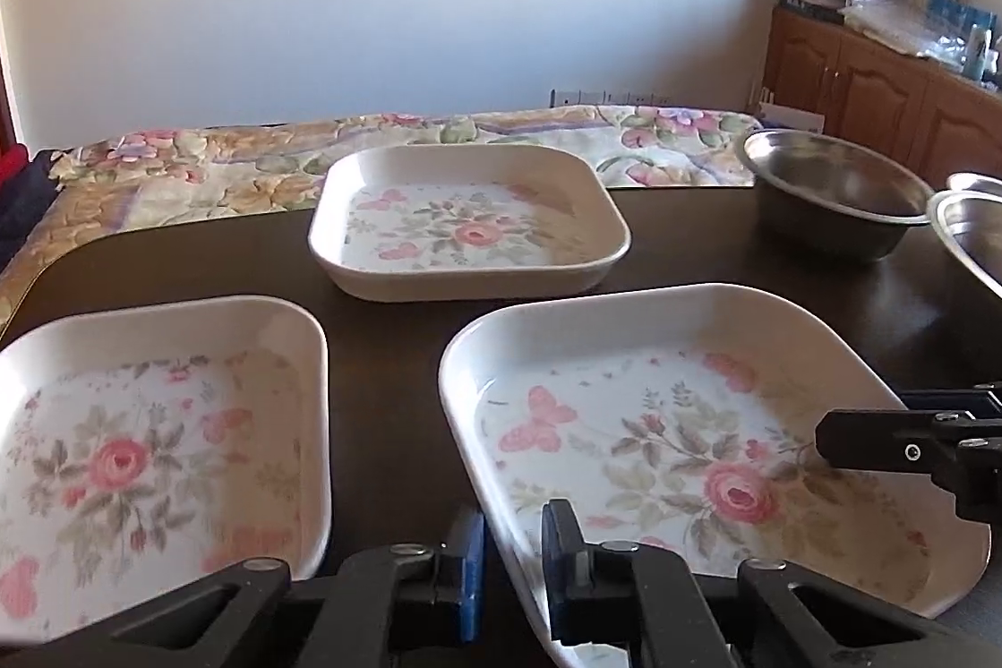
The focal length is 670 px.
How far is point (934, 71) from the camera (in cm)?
131.5
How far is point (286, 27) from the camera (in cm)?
167.3
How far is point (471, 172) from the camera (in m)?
0.377
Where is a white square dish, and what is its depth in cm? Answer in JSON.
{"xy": [471, 220], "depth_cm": 33.9}
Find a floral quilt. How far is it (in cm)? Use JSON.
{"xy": [153, 176], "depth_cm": 96.6}
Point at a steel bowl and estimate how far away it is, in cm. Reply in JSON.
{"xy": [860, 192], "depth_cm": 36.4}
